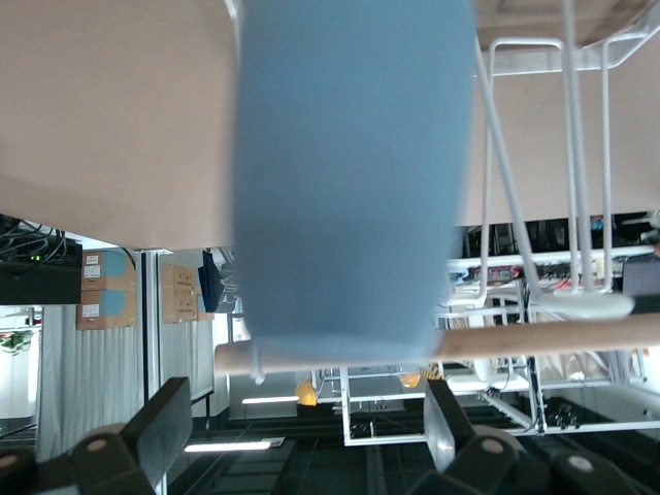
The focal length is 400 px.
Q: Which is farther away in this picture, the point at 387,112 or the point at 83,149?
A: point at 83,149
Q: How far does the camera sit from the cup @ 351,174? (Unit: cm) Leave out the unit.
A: 12.7
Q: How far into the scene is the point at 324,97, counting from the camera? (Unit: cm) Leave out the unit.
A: 12.8
